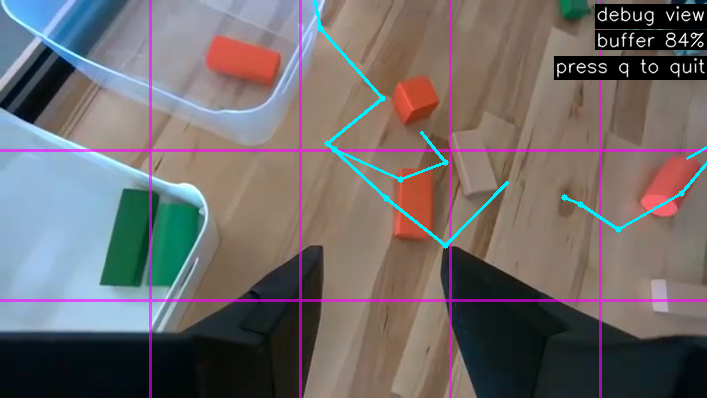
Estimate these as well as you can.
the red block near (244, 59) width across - 3.2 cm
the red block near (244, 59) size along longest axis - 6.3 cm
